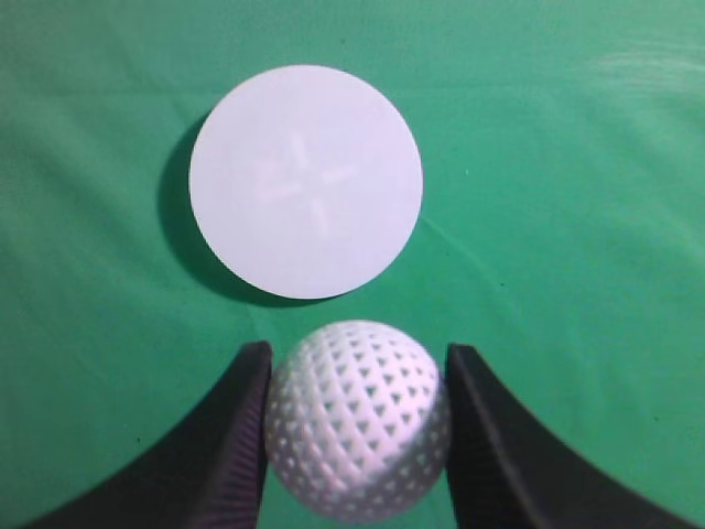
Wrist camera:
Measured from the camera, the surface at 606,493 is 7 cm away.
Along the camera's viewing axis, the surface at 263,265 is 28 cm out.
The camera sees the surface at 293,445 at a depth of 10 cm.
